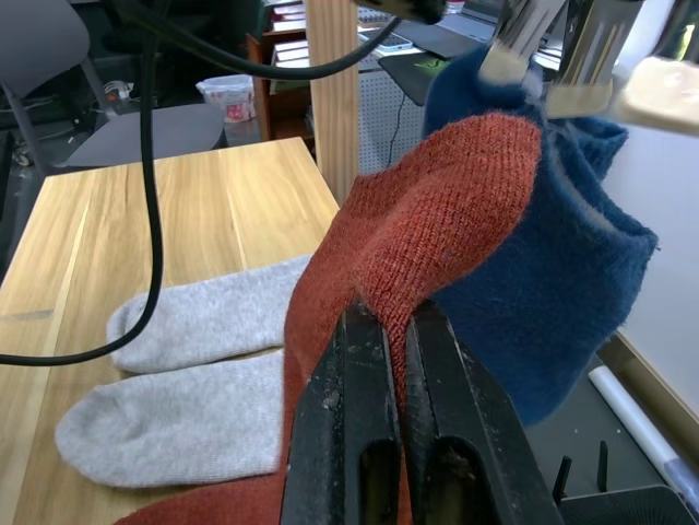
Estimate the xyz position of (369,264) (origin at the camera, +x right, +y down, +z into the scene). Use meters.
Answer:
(0.004, 0.001, 0.083)

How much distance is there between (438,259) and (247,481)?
0.19m

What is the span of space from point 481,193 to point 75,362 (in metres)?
0.30

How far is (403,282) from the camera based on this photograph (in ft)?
0.26

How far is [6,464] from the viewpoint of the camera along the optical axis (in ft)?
0.77

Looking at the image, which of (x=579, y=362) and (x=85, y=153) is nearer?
(x=579, y=362)

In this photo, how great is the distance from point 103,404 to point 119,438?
0.095 ft

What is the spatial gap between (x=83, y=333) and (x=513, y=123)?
322mm

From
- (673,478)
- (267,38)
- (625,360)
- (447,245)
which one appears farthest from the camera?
(267,38)

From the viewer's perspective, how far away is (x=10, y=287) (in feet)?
1.12

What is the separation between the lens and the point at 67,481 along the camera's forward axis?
0.23m

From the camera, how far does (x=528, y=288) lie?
0.399 ft

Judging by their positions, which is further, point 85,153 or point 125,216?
point 85,153

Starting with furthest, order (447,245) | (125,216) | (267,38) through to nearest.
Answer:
(267,38)
(125,216)
(447,245)

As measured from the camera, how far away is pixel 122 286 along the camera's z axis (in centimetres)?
33.9

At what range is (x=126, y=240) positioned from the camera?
1.259 feet

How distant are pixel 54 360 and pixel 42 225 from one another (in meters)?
0.19

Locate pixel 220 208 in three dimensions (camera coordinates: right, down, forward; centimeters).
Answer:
(-12.8, -4.9, 41.8)

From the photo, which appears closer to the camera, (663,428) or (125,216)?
(125,216)

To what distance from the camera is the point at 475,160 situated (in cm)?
8.6

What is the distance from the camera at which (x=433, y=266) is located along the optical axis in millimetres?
80

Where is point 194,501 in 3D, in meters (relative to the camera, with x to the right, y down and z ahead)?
(-0.075, 0.117, 0.204)
